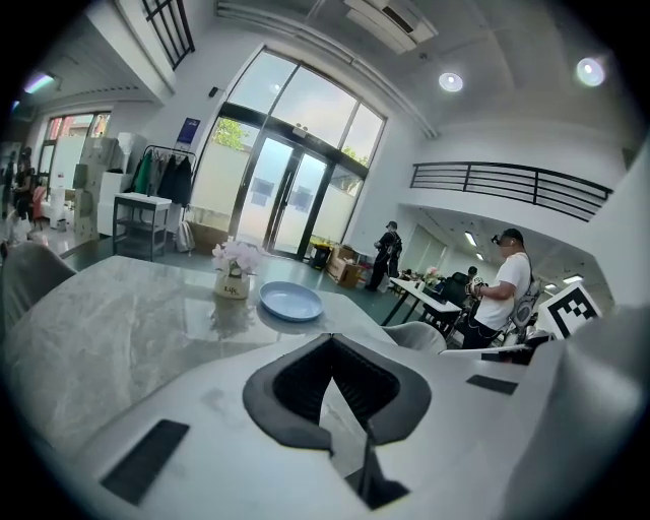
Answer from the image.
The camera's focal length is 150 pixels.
* **white flower pot (x, y):** <233, 287>
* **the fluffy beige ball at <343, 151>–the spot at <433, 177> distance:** Not in the image.
* **camera depth of the spot at <281, 215>:** 304 cm.
